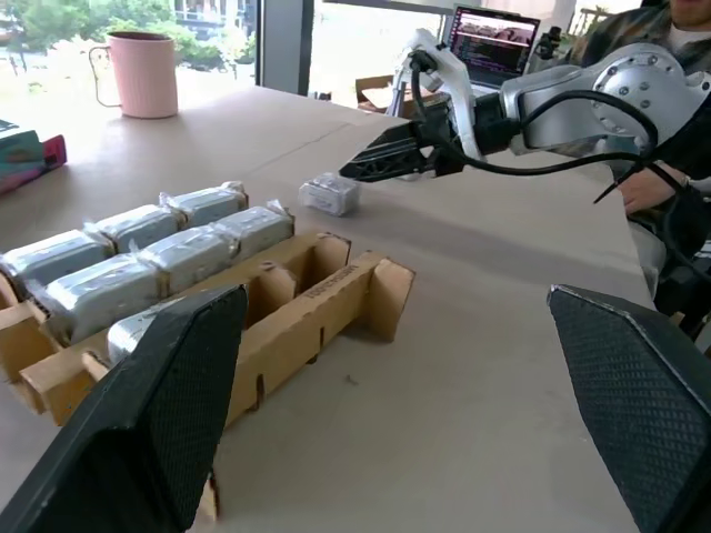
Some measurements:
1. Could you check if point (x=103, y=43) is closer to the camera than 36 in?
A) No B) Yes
B) Yes
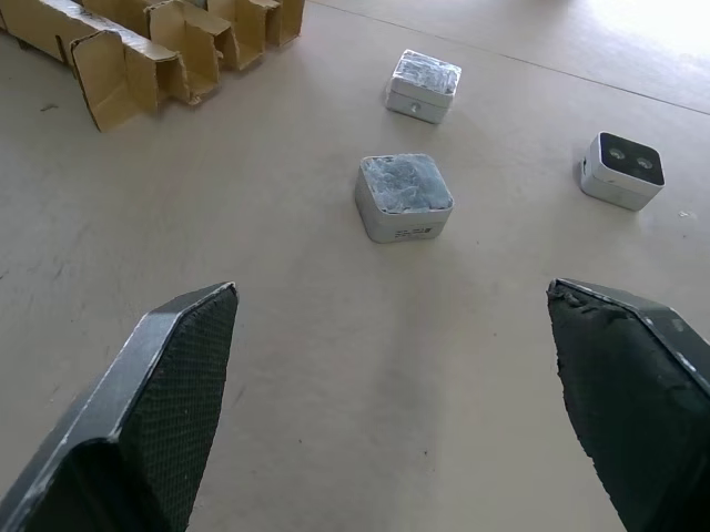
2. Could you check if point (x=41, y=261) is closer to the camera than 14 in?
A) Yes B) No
A) Yes
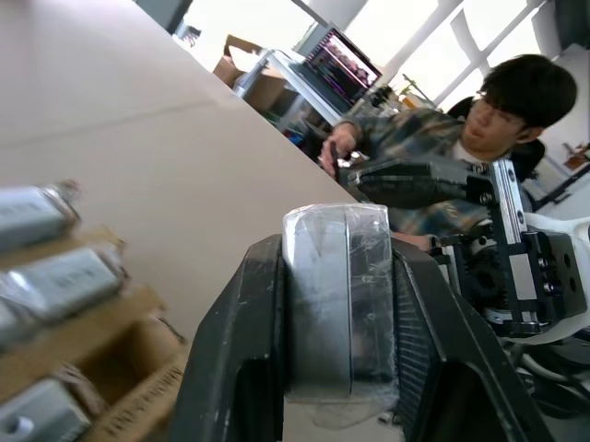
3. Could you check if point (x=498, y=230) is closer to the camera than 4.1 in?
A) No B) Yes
A) No
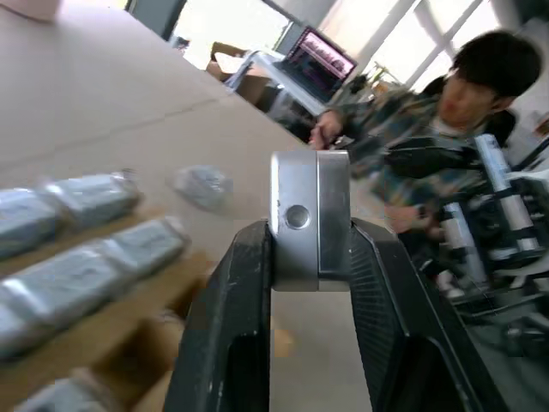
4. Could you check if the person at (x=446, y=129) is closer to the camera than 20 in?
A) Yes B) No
B) No
